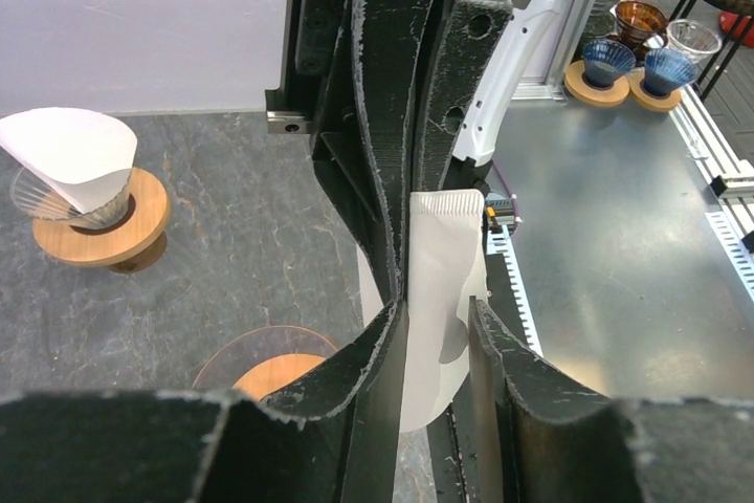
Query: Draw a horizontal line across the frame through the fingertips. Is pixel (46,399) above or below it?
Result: below
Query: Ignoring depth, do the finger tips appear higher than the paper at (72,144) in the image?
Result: no
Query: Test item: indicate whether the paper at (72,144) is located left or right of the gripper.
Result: left
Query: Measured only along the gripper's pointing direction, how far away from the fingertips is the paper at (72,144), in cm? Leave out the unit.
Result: 23.8
